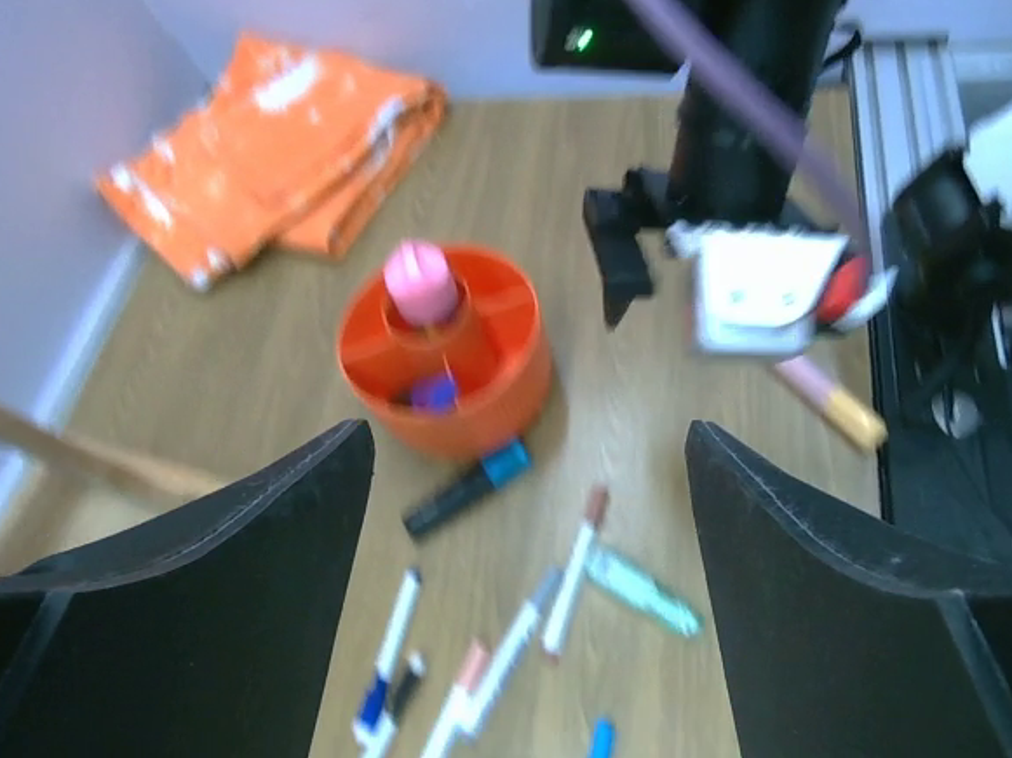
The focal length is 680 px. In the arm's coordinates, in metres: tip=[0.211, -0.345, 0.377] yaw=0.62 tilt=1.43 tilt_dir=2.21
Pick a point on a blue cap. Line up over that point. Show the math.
Blue cap: pixel (605, 729)
Going straight down, the gripper lands at: (642, 657)
Error right in the image ≈ -0.026 m
Error up in the image ≈ -0.042 m
Image right, in the arm's axes = (cos(yaw), sin(yaw)) = (cos(0.62), sin(0.62)) = (0.814, 0.581)
Image up, in the arm's axes = (-sin(yaw), cos(yaw)) = (-0.581, 0.814)
Move = error right × image right + error up × image up = -0.026 × (0.814, 0.581) + (-0.042) × (-0.581, 0.814) = (0.003, -0.049) m
Goal = tip + move = (0.211, -0.345) + (0.003, -0.049) = (0.214, -0.394) m
Length of the move = √(0.003² + (-0.049)²) = 0.049 m
Lined up already (within 0.02 m)? 0.049 ≥ 0.02, so no
